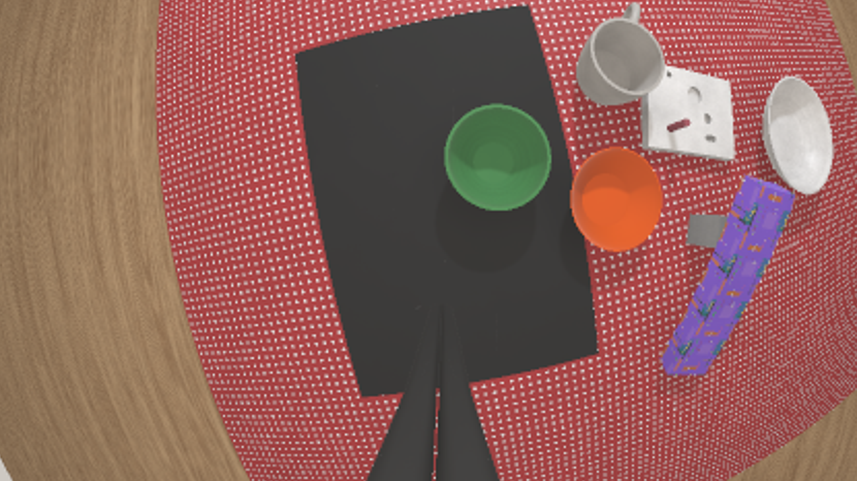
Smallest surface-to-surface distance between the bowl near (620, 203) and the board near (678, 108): 28 mm
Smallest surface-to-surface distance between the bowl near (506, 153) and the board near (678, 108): 124 mm
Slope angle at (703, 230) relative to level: 90°
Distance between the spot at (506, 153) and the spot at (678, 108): 204 mm
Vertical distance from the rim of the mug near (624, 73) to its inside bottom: 64 mm
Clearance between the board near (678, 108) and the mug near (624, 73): 9 mm
